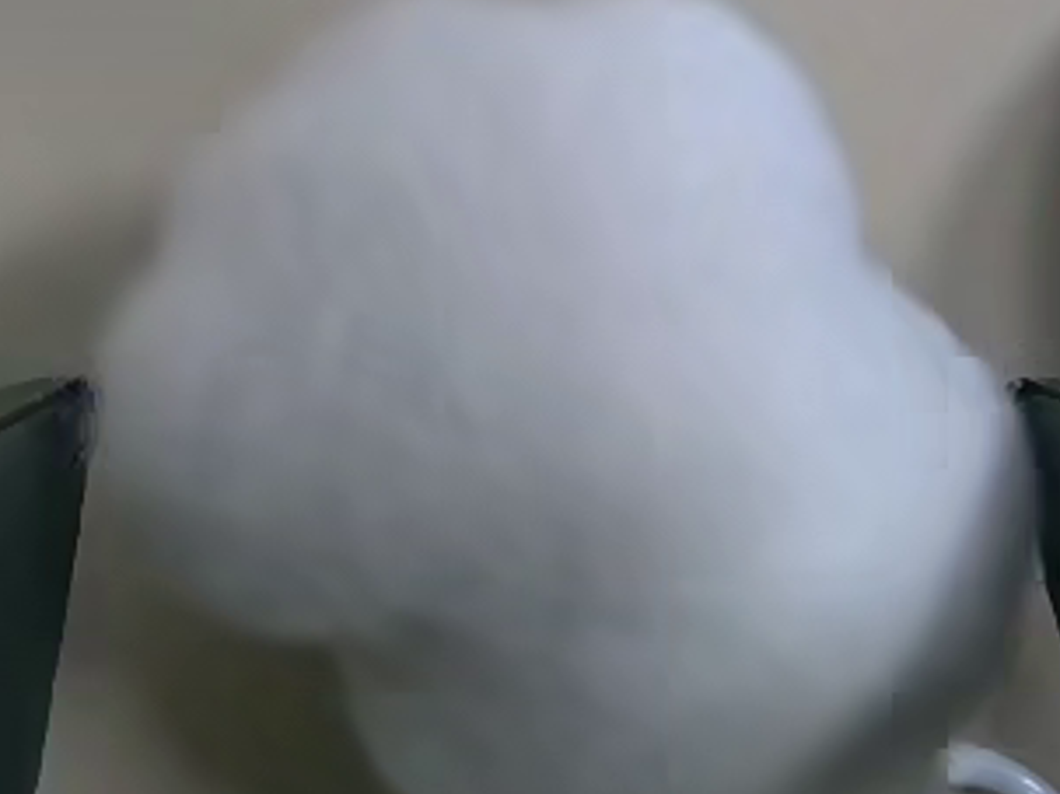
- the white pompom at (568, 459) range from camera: 7.9 cm.
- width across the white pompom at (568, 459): 6.0 cm.
